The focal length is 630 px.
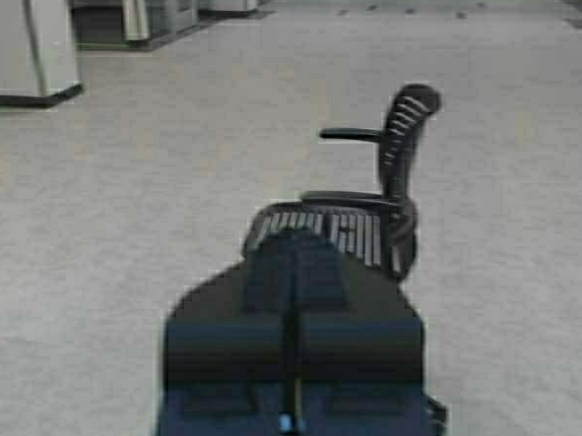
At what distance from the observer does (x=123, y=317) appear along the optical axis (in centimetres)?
225.1

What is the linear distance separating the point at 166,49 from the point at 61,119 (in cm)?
291.2

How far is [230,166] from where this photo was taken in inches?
143.10

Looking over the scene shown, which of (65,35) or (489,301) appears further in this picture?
(65,35)

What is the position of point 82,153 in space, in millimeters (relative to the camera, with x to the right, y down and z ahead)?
(-1257, -393, 3883)

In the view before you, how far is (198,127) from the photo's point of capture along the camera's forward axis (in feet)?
14.30

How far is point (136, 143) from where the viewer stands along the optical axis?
4.05 metres

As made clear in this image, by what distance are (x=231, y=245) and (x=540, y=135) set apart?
241.2cm

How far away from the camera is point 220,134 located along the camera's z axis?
13.774 feet

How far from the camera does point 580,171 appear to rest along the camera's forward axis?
3479 mm

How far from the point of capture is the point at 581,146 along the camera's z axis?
12.727ft

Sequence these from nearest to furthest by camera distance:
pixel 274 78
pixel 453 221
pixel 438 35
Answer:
pixel 453 221
pixel 274 78
pixel 438 35

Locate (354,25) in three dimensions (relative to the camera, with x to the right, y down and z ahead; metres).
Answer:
(0.873, -2.694, 8.790)

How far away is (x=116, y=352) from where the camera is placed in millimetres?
2068

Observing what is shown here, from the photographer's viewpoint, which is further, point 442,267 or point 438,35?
point 438,35

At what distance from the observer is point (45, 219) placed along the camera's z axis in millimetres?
3006

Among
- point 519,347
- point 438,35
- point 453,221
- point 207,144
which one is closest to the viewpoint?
point 519,347

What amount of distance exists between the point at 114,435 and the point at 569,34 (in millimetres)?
7924

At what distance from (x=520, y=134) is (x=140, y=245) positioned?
8.584 ft

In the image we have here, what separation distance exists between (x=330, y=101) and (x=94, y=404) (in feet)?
11.61

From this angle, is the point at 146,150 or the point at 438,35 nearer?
the point at 146,150

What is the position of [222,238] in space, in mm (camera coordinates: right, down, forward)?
(-301, 91, 2804)

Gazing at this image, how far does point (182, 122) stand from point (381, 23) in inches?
213.60
